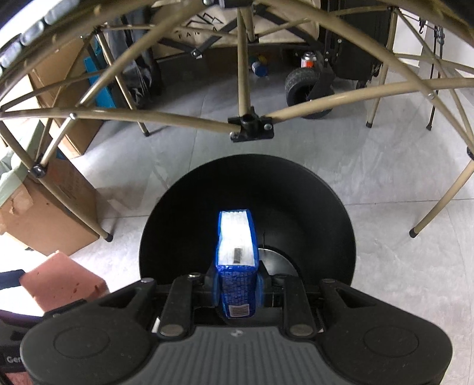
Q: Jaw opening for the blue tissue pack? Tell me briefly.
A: Around 0.9 inches, I'd say.
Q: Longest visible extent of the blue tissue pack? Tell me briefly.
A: Maybe 2.9 inches.
